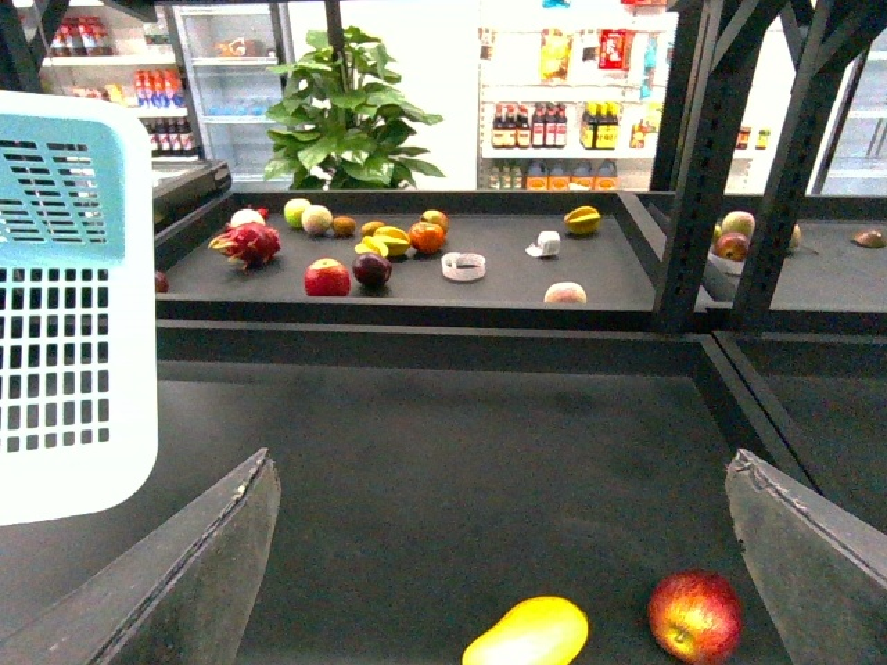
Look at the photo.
**What does the red fruit at 251,243 measure across? I need it in centimeters. Format: JSON**
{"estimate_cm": 9.6}

**What's the physical length of the red fruit at 251,243? I need it in centimeters. Format: JSON**
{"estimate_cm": 13.5}

**Estimate how far from the lens the red fruit at 251,243 is. I need it in centimeters. Format: JSON**
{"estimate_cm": 126.7}

**How far is the red-and-yellow apple at 327,277 from where the picture was taken? I need it in centimeters. Format: JSON**
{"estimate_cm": 110.2}

**Determine the distance from the small round fruit at 370,269 to the red fruit at 251,243. I need it in centimeters. Format: JSON**
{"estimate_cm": 31.4}

